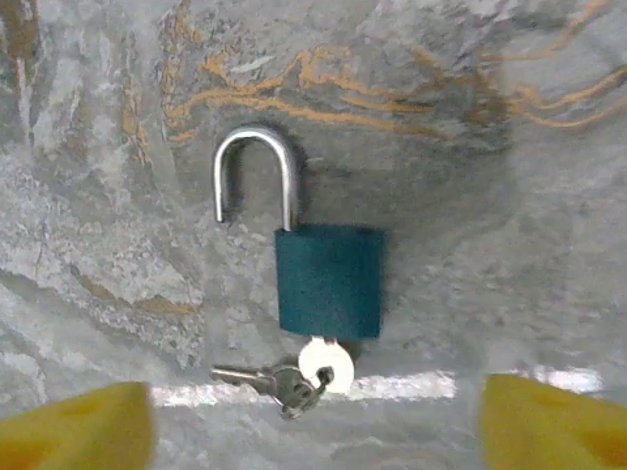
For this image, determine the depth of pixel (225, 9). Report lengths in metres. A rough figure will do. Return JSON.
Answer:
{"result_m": 0.11}
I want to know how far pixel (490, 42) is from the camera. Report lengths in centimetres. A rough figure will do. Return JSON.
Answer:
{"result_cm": 10}
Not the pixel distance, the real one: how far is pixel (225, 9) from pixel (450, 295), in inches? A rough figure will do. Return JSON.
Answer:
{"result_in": 3}
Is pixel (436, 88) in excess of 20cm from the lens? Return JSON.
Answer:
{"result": false}
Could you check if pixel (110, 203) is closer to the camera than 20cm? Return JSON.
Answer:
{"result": true}
